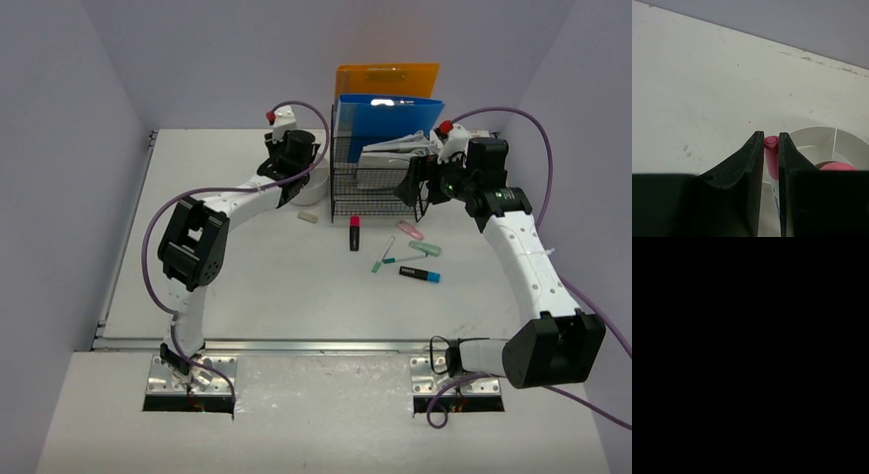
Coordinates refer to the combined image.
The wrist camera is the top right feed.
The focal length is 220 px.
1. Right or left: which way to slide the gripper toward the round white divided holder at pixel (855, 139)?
Right.
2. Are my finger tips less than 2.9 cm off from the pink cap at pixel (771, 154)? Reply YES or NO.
YES.
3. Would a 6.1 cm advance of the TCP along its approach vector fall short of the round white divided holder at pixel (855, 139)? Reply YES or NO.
NO.
